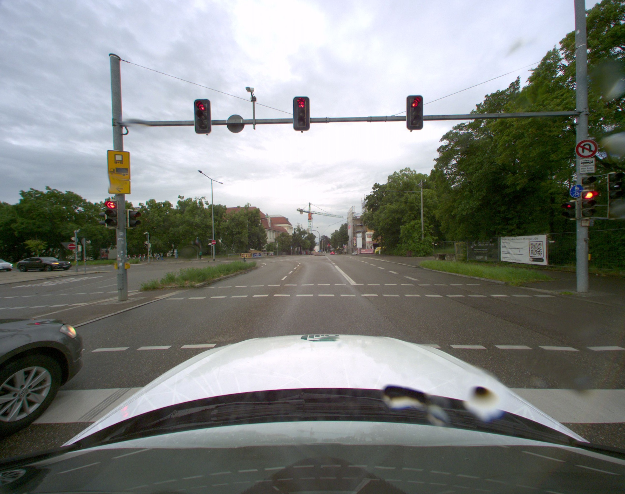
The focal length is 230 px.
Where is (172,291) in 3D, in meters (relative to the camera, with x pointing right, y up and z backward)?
(-5.56, -1.76, -8.99)

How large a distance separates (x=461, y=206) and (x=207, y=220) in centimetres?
4839

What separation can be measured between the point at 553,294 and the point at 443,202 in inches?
499

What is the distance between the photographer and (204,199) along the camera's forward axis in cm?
5255

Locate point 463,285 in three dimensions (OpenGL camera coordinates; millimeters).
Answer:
(5806, -1569, -9282)

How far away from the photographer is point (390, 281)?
415 inches

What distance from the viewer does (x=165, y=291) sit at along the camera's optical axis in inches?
362

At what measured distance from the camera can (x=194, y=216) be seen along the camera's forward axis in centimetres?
5058

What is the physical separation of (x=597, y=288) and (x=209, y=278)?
49.6ft

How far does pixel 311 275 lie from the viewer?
13.0m

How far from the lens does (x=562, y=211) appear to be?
25.3 ft

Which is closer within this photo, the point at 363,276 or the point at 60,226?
the point at 363,276

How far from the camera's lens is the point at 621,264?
33.9ft

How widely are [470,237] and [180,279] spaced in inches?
791

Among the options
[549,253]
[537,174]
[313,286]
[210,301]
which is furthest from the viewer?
[549,253]

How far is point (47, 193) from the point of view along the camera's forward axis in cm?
4112

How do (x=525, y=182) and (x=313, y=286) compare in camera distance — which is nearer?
(x=313, y=286)

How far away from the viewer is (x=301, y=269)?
17180mm

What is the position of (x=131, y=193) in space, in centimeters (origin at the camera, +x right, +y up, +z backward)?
(-599, 166, -755)

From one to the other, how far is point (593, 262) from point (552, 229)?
5225mm

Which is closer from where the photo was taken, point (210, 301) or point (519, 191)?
point (210, 301)

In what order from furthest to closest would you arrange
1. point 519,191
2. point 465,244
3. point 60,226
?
1. point 60,226
2. point 465,244
3. point 519,191

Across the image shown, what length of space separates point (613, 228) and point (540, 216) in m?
9.49
